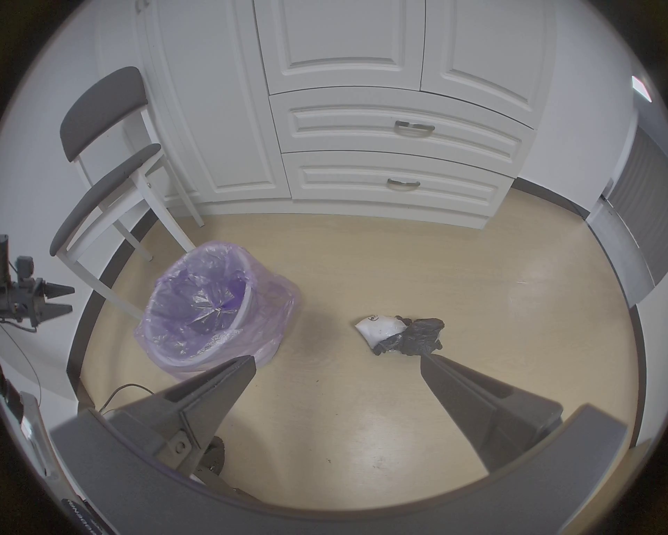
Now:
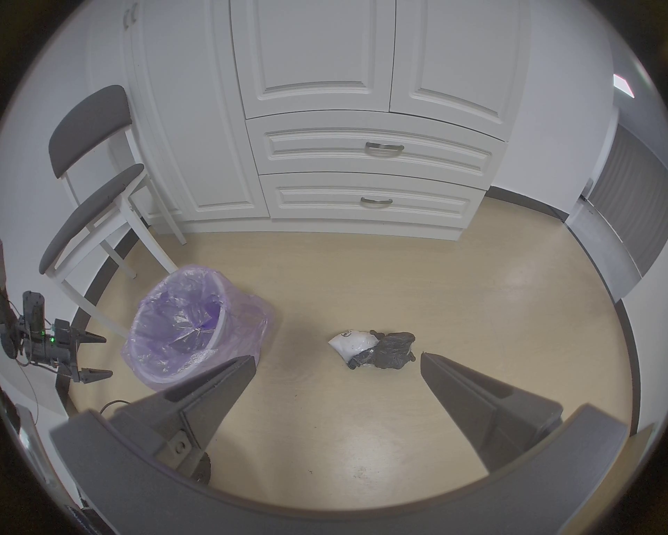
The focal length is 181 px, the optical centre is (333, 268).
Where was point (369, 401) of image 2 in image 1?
[393, 388]
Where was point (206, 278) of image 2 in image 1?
[230, 254]
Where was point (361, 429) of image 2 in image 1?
[383, 417]
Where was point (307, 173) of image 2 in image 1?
[332, 152]
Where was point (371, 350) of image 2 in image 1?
[399, 336]
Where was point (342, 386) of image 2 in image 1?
[366, 372]
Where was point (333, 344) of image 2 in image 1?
[360, 328]
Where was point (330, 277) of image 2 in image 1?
[354, 260]
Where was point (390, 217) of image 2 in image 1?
[416, 200]
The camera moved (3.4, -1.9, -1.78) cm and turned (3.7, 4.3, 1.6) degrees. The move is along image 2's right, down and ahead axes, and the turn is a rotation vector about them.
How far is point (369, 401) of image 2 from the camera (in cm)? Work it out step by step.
Same point in image 1: (393, 388)
Lens distortion: too large to triangulate
Estimated depth ≈ 36.6 cm
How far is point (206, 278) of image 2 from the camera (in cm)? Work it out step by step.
Same point in image 1: (230, 254)
Lens distortion: too large to triangulate
Estimated depth ≈ 29.6 cm
